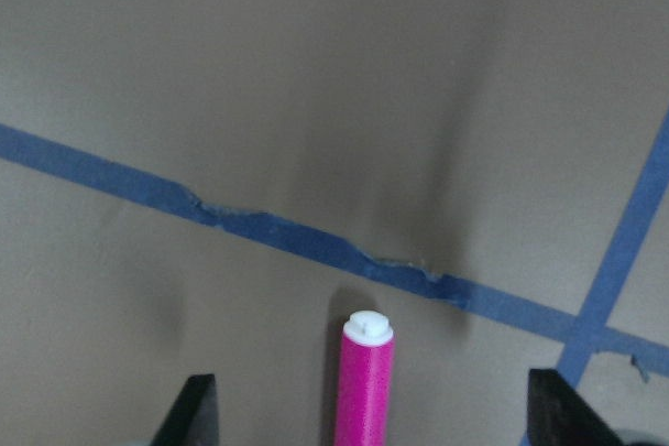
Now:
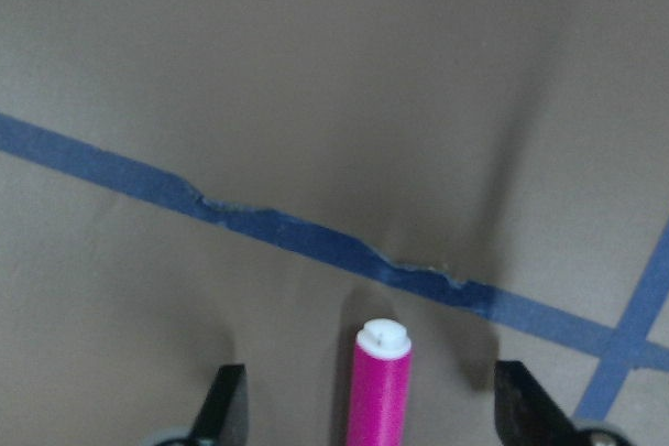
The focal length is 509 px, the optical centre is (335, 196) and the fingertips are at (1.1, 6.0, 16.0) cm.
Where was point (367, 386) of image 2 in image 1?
[354, 372]
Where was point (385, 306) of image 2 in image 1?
[369, 299]
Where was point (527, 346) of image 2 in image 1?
[498, 333]
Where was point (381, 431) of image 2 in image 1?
[368, 415]
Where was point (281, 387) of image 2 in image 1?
[274, 376]
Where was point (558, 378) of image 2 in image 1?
[527, 362]
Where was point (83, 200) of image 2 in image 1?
[91, 207]
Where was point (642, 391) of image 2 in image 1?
[603, 373]
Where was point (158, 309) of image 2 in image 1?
[160, 307]
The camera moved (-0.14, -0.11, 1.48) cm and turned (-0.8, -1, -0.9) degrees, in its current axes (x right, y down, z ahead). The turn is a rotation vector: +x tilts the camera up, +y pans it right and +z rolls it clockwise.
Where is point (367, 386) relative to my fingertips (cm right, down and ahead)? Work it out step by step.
Match in image 1: (354, 372)
Lens distortion: small
Corrected for the turn = (354, 372) rotated by (0.8, 1, 0.9) degrees = (360, 365)
Shift in y = 365 - 386 = -21 px
Pixels from centre = 365 - 196 = 169 px
Depth = (focal length * move down - pixels from centre * move ahead) / shift = (509 * (-0.11) - 169 * 1.48) / (-21) = (-55.99 - 250.12) / (-21) = -306.11 / (-21) = 14.6 cm
Right of the camera = (x - centre x) * depth / focal length = (367 - 335) * 14.6 / 509 = 0.9 cm
Down from the camera = (y - centre y) * depth / focal length = (386 - 196) * 14.6 / 509 = 5.4 cm
From the fingertips = (right, down, depth) - fingertips = (0.9, 5.4, 14.6) - (1.1, 6.0, 16.0) = (-0.2, -0.6, -1.4) cm
Between the fingers? yes
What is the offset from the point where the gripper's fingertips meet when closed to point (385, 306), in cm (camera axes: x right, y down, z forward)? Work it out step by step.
Match in image 1: (369, 299)
Lens distortion: small
Corrected for the turn = (369, 299) rotated by (0.8, 1, 0.9) degrees = (376, 292)
Shift in y = 292 - 306 = -14 px
Pixels from centre = 292 - 196 = 96 px
Depth = (focal length * move down - pixels from centre * move ahead) / shift = (509 * (-0.11) - 96 * 1.48) / (-14) = (-55.99 - 142.08) / (-14) = -198.07 / (-14) = 14.1 cm
Right of the camera = (x - centre x) * depth / focal length = (385 - 335) * 14.1 / 509 = 1.4 cm
Down from the camera = (y - centre y) * depth / focal length = (306 - 196) * 14.1 / 509 = 3.0 cm
From the fingertips = (right, down, depth) - fingertips = (1.4, 3.0, 14.1) - (1.1, 6.0, 16.0) = (0.3, -3.0, -1.9) cm
Between the fingers? no
